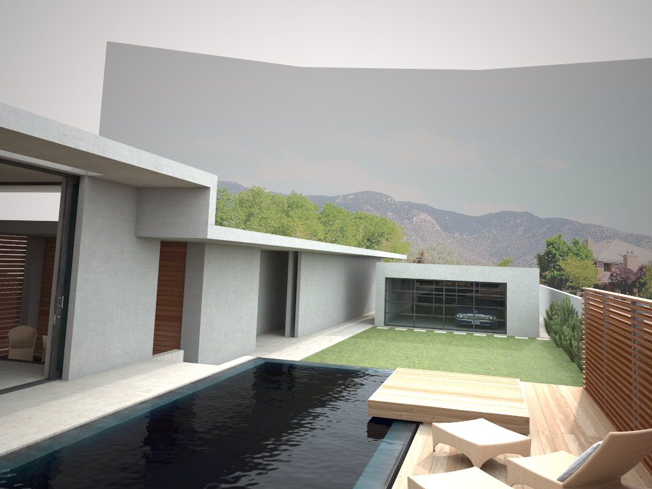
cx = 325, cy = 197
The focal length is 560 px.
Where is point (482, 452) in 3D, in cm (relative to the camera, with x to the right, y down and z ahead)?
(154, 251, 555)

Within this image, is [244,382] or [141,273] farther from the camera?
[141,273]

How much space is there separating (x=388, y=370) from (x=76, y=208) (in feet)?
20.9

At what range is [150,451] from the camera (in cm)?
584

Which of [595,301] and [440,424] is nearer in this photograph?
[440,424]

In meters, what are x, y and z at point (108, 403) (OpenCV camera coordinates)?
(-2.93, 2.79, 7.59)

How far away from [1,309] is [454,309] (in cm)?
1698

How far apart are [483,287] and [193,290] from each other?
14594mm

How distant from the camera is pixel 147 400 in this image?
7.86 metres

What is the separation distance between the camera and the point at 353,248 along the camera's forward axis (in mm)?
20872

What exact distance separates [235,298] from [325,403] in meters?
6.97

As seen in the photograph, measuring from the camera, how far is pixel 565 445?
21.6 ft

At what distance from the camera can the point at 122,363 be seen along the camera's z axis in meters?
10.1

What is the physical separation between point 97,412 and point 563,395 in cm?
712

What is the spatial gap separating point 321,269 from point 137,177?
44.8 feet

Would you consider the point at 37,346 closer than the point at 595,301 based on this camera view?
No

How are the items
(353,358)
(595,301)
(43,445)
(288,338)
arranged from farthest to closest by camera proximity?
(288,338), (353,358), (595,301), (43,445)

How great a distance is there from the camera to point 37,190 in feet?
38.6

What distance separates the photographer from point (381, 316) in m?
24.7

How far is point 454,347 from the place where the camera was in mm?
18675

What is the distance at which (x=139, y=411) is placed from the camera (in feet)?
24.0

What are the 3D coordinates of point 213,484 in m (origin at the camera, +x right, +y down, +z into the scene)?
(-1.01, 2.58, 5.07)

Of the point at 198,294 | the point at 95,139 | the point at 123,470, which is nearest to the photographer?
the point at 123,470
